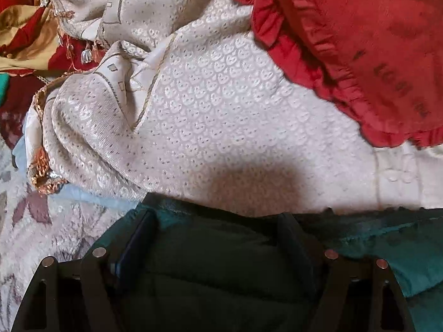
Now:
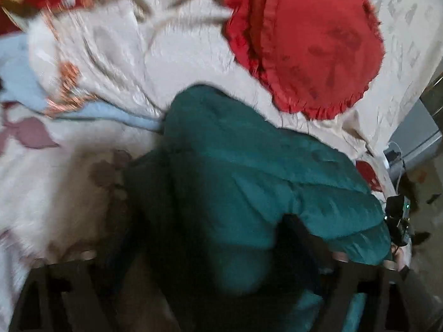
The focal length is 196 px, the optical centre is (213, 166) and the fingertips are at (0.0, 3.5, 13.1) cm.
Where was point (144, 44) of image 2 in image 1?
[140, 93]
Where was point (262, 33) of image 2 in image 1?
[305, 21]
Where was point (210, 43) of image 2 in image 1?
[241, 62]
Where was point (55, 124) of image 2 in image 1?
[50, 200]
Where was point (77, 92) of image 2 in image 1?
[51, 176]
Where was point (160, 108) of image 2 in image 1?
[137, 187]
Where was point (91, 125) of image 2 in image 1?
[74, 205]
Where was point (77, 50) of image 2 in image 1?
[48, 133]
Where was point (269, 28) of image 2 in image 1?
[310, 9]
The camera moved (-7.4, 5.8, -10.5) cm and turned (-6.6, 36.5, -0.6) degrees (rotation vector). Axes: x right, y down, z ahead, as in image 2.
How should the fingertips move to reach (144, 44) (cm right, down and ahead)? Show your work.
Same point in image 1: (140, 93)
Lens distortion: noticeable, but triangulation still works here
Without the rotation = (140, 93) rotated by (6.6, -36.5, 0.6) degrees = (-106, -6)
Disparity in x = -106 - 144 = -250 px
Pixels from centre = -106 - 213 = -319 px
Depth = (focal length * move right - pixels from centre * move ahead) / disparity = (196 * (-7.4) - (-319) * (-10.5)) / (-250) = (-1450.4 - 3349.5) / (-250) = -4799.9 / (-250) = 19.2 cm
Right of the camera ≈ -8.3 cm
Down from the camera ≈ -14.8 cm
Offset = (right, down, depth) - fingertips = (-8.3, -14.8, 19.2) - (0.0, 3.5, 13.1) = (-8.3, -18.3, 6.1) cm
Would closing now pinch that exact spot? no
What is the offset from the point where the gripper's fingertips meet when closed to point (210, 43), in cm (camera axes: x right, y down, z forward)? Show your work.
Same point in image 1: (241, 62)
Lens distortion: noticeable, but triangulation still works here
Without the rotation = (241, 62) rotated by (6.6, -36.5, 0.6) degrees = (105, 14)
Disparity in x = 105 - 210 = -105 px
Pixels from centre = 105 - 213 = -108 px
Depth = (focal length * move right - pixels from centre * move ahead) / disparity = (196 * (-7.4) - (-108) * (-10.5)) / (-105) = (-1450.4 - 1134) / (-105) = -2584.4 / (-105) = 24.6 cm
Right of the camera ≈ -0.4 cm
Down from the camera ≈ -18.0 cm
Offset = (right, down, depth) - fingertips = (-0.4, -18.0, 24.6) - (0.0, 3.5, 13.1) = (-0.4, -21.5, 11.5) cm
Would closing now pinch that exact spot? no
